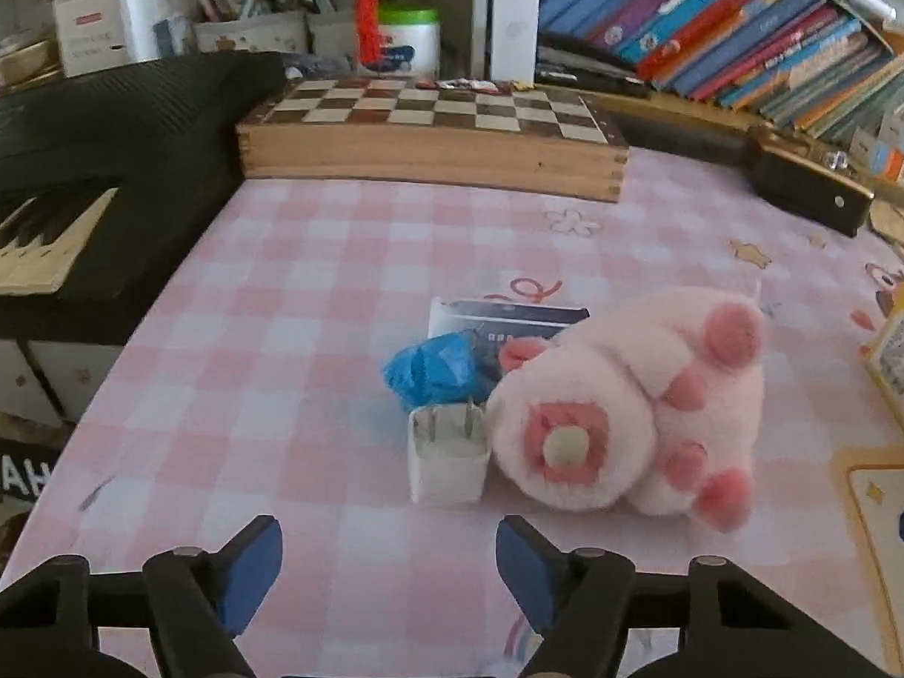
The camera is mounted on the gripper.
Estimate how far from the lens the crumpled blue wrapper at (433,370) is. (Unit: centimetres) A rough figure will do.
20 cm.

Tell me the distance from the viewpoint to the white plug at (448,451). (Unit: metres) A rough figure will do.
0.19 m.

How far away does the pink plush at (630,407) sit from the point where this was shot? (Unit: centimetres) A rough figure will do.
16 cm.

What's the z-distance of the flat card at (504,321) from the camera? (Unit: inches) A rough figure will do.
9 in.

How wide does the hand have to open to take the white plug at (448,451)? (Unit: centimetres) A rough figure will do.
3 cm.

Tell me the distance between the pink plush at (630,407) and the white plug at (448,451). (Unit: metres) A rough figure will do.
0.06 m.

